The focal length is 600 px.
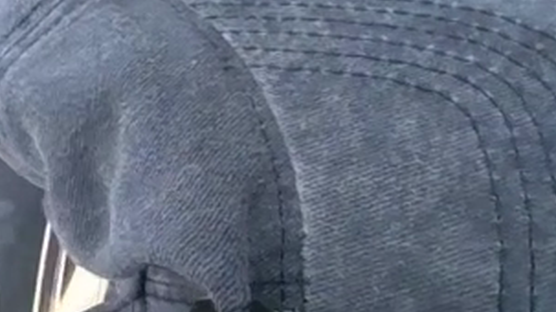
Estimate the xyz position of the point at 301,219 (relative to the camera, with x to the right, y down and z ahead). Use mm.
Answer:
(4, 13, 119)

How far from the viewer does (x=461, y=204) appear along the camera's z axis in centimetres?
12.7

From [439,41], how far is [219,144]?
0.057 m

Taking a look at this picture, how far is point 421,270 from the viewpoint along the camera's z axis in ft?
0.400

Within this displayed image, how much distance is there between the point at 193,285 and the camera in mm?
109

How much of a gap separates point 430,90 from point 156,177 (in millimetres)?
62

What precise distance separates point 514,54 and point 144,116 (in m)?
0.081

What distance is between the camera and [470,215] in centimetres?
12.6

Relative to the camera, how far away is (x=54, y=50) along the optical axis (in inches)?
4.95

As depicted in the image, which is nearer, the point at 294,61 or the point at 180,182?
the point at 180,182

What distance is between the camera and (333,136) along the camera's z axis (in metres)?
0.127

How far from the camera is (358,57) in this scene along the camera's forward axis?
138 millimetres

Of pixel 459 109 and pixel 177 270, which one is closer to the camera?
pixel 177 270

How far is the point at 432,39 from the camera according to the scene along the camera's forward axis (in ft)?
0.467

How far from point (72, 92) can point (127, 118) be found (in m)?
0.013

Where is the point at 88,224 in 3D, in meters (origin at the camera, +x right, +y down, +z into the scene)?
(-0.040, 0.015, 0.122)

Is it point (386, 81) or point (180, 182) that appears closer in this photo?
point (180, 182)

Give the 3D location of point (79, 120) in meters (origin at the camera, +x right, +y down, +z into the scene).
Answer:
(-0.042, -0.008, 0.121)

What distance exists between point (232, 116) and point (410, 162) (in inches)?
1.48

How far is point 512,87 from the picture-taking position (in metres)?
0.138

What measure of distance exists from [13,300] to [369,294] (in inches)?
12.37
